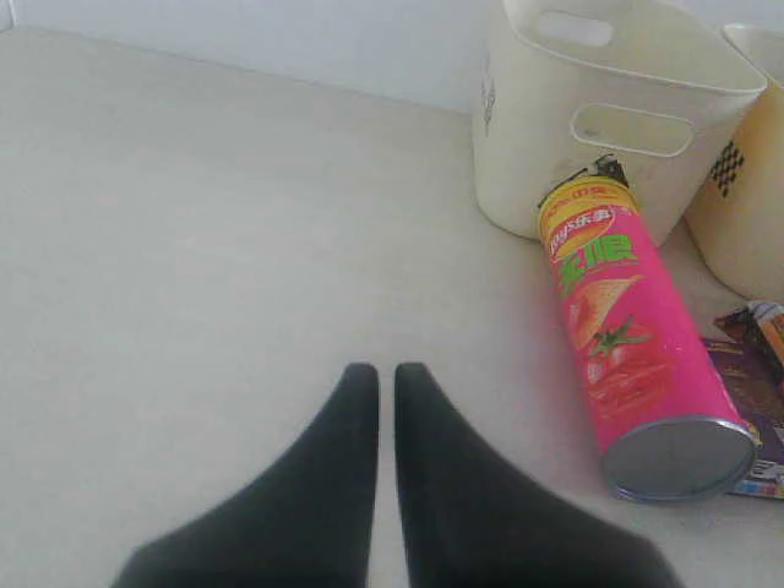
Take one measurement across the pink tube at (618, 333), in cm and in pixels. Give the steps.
Physical span ~ 21.7 cm
Opposite edges: (548, 192), (699, 496)
Span in pixels = sqrt((699 - 548)**2 + (496 - 192)**2) = 339 px
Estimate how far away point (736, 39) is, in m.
0.51
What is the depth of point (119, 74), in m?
0.59
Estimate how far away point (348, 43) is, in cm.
62.8
